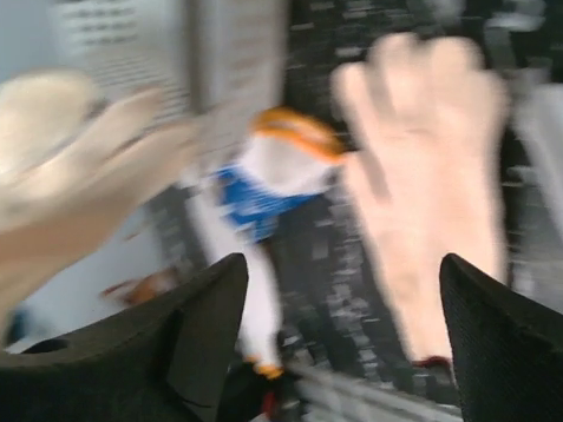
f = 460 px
In gripper-forward terms, how far away is the cream glove near (425, 111) from the tips? Use metres. Round it.
0.12 metres.
hand lined up w/ the cream glove near (425, 111) to within 0.04 metres?
No.
